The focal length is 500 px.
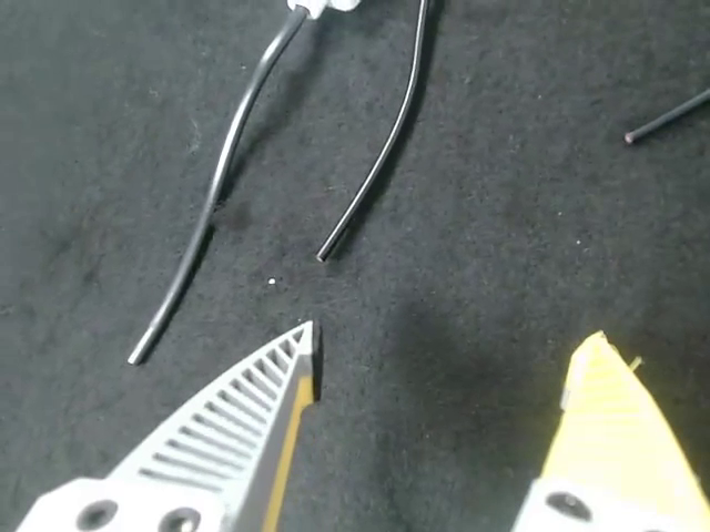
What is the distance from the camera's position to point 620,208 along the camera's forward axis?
13.9 centimetres

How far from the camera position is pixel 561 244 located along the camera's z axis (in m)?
0.142

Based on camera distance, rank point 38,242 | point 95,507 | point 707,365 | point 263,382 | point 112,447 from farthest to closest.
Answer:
point 38,242
point 112,447
point 707,365
point 263,382
point 95,507

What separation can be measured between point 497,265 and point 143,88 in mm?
142

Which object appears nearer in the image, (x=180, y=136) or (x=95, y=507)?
(x=95, y=507)

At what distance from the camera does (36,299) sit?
0.184 m

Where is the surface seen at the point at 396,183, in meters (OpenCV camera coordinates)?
(0.017, -0.024, 0.157)

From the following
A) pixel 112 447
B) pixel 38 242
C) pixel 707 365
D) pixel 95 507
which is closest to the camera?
pixel 95 507

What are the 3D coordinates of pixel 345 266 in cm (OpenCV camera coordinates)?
(0.1, 0.2, 15.6)

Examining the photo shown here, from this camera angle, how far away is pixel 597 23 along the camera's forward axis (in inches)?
5.90

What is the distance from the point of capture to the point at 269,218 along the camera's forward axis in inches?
6.54

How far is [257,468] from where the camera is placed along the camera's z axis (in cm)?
8.5

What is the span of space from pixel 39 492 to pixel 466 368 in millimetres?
147

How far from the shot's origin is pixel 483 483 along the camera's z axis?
13.6cm

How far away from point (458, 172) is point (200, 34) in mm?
109

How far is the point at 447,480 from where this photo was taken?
0.138 metres

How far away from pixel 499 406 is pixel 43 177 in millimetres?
181

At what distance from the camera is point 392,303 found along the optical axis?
0.495 feet

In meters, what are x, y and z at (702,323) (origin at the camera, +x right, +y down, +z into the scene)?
(0.092, 0.016, 0.129)

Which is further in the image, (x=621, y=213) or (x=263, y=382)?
(x=621, y=213)

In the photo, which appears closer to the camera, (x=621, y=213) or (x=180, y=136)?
(x=621, y=213)

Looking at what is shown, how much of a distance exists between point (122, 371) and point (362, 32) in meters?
0.139

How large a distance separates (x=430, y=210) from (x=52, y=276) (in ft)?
0.450
